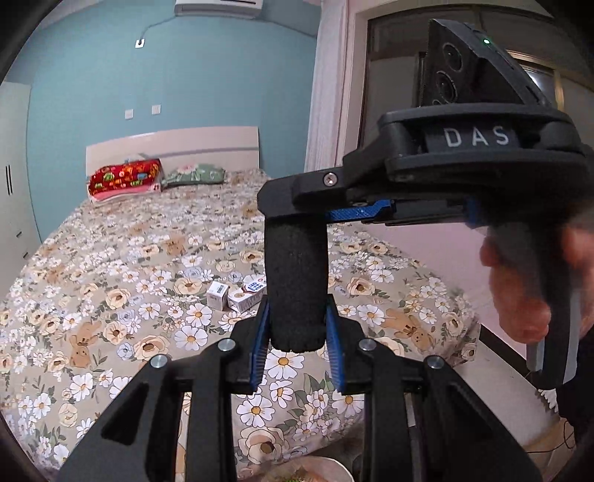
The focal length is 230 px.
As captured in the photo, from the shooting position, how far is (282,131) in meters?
2.173

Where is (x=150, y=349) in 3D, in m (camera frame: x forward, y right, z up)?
(0.384, -0.330, -0.227)

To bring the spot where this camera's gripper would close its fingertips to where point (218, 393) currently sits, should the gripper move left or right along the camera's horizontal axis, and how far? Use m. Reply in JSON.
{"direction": "left", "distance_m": 0.023}

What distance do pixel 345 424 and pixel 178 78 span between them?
8.325 feet

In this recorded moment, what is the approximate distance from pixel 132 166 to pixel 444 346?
2069 millimetres

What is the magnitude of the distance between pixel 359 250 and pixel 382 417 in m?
0.854

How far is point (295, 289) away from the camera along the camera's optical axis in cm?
9.7

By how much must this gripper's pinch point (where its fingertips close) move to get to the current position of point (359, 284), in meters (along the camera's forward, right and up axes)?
(0.554, 0.188, -0.083)

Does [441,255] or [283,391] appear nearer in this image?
[283,391]

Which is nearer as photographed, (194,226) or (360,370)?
(360,370)

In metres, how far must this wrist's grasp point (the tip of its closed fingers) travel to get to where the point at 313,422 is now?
0.341

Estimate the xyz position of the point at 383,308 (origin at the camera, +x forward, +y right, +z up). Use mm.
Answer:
(588, 234, -172)

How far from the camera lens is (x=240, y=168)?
2113mm

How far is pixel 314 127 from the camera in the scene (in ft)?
6.890

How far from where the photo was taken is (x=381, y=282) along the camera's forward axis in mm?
695

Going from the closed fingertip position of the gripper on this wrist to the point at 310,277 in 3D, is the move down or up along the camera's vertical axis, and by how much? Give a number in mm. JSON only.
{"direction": "up", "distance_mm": 21}

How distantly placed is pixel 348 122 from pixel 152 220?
1.828m

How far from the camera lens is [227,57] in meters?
1.553

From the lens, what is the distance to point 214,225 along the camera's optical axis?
3.310 ft

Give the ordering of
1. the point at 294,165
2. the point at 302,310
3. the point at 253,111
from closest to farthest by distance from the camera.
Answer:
the point at 302,310, the point at 253,111, the point at 294,165

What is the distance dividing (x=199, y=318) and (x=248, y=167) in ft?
6.349

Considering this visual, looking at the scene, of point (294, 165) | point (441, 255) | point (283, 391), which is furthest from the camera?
point (294, 165)

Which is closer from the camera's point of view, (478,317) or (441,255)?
(478,317)

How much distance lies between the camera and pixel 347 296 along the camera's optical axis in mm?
627

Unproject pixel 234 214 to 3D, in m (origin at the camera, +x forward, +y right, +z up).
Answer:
(1.146, -0.342, 0.168)

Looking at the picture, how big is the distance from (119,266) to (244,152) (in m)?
1.766

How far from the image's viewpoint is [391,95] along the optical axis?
1.548 meters
